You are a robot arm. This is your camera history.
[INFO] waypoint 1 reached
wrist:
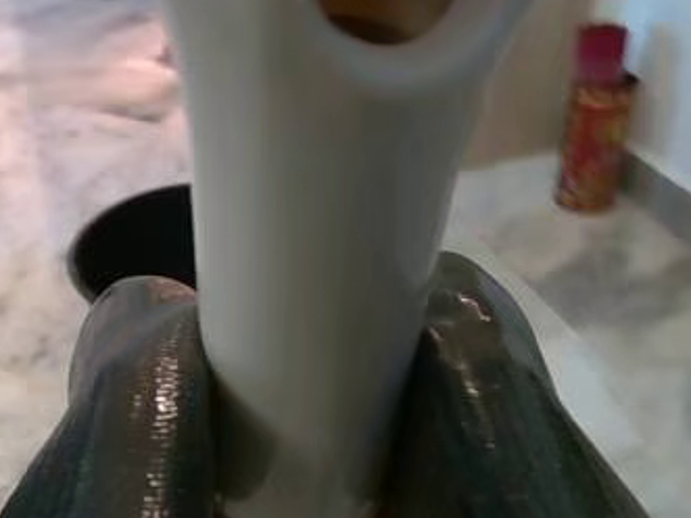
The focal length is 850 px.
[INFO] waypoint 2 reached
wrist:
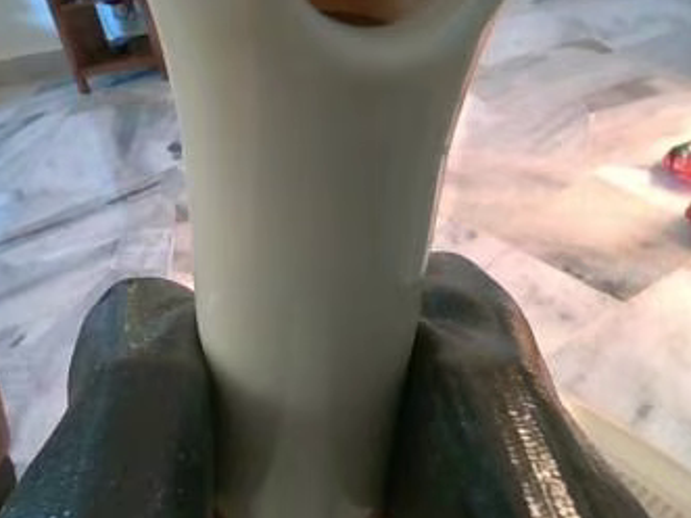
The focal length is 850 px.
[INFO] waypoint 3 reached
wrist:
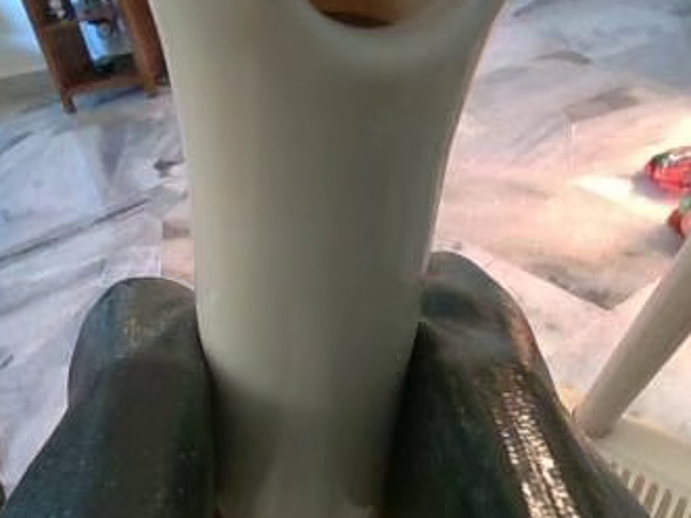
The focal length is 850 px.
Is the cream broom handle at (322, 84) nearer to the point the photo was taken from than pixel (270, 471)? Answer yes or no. yes
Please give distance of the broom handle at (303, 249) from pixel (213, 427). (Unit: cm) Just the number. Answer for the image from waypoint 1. 2.2
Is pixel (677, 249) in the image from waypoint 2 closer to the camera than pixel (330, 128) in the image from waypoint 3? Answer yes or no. no
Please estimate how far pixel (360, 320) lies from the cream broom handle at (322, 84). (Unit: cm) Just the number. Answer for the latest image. 2.2
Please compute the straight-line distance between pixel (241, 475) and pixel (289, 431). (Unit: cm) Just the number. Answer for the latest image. 1.0
